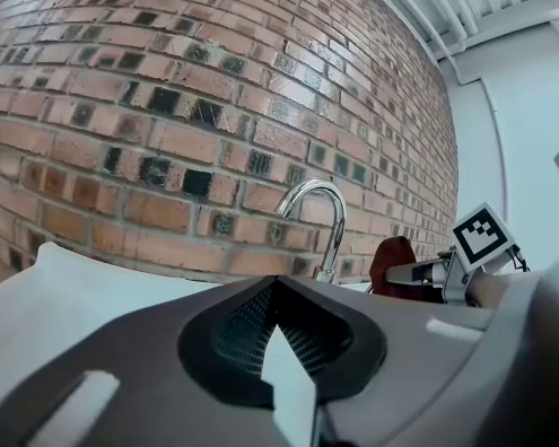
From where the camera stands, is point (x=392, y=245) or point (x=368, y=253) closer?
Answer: point (x=392, y=245)
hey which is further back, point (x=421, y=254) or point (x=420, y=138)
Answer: point (x=421, y=254)
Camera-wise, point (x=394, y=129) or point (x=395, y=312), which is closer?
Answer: point (x=395, y=312)
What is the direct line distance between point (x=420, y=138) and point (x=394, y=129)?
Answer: 252 mm
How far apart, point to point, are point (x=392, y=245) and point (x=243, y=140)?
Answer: 316 mm
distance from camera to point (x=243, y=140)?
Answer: 276 mm
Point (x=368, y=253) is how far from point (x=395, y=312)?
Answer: 464 mm
